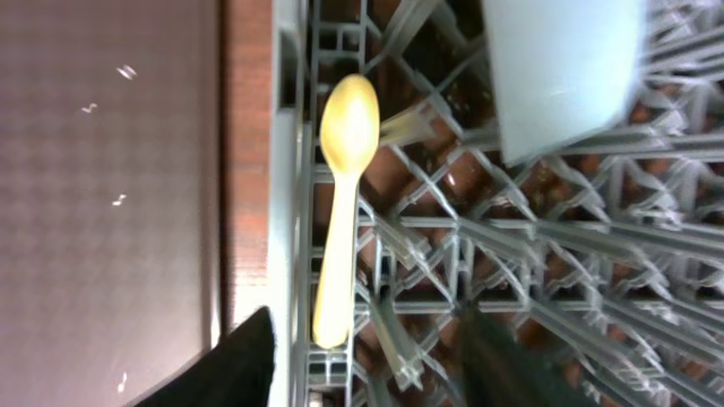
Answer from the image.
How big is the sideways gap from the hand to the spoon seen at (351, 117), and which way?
Left: 0.5 cm.
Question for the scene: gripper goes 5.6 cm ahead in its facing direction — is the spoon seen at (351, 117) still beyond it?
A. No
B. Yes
B
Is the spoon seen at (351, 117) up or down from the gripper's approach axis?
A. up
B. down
A
